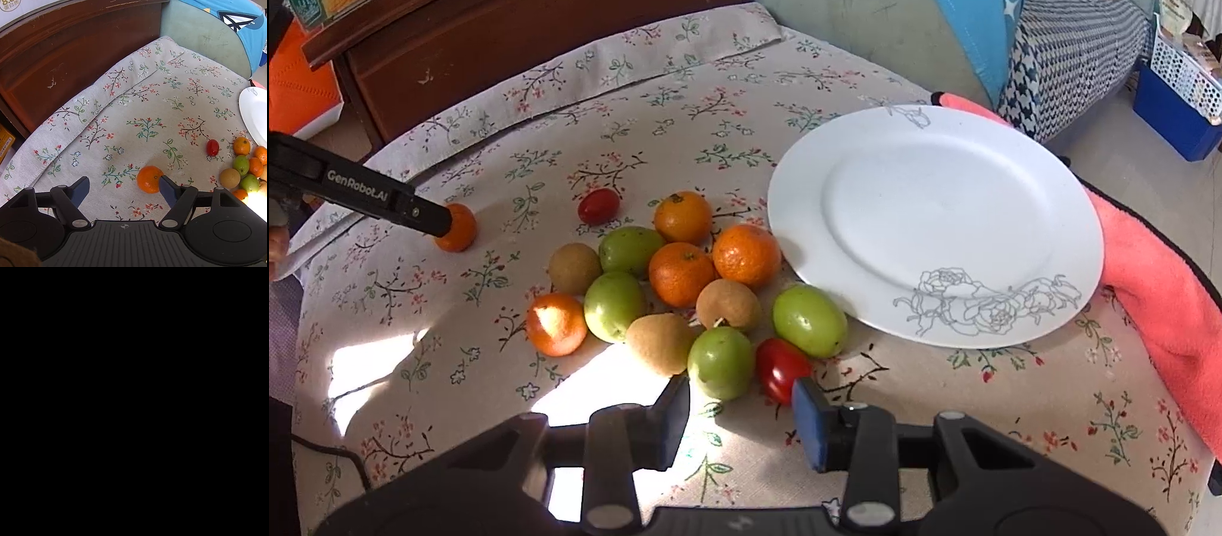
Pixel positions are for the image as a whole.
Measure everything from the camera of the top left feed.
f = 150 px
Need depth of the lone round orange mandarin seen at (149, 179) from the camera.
16.6 cm
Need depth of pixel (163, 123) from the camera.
23.8 cm
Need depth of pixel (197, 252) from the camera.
4.0 cm
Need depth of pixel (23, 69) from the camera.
13.1 cm
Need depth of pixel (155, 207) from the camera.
16.9 cm
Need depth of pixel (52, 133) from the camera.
19.1 cm
